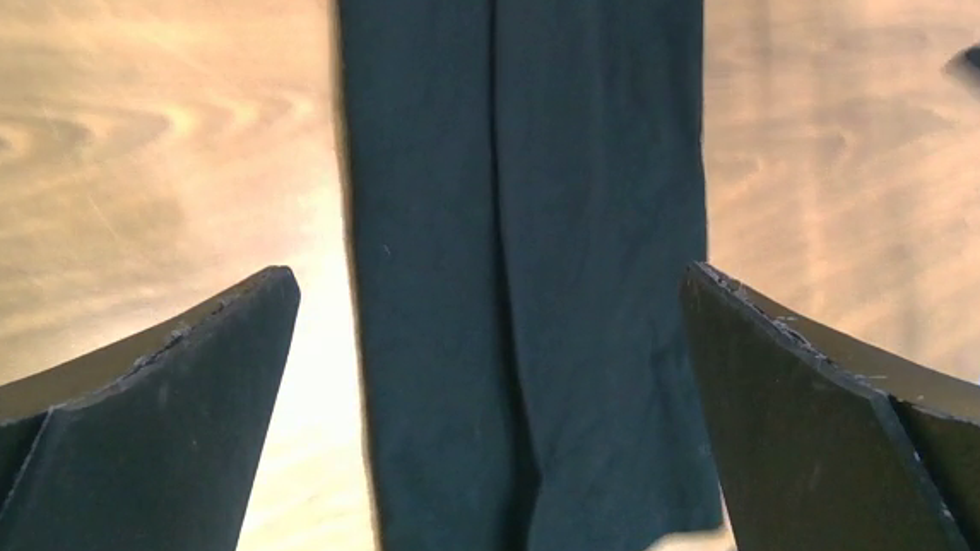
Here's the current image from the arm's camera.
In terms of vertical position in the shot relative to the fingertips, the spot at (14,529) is further down.
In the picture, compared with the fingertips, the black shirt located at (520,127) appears higher.
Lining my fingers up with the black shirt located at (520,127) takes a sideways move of 2 cm right.
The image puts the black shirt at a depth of 31 cm.
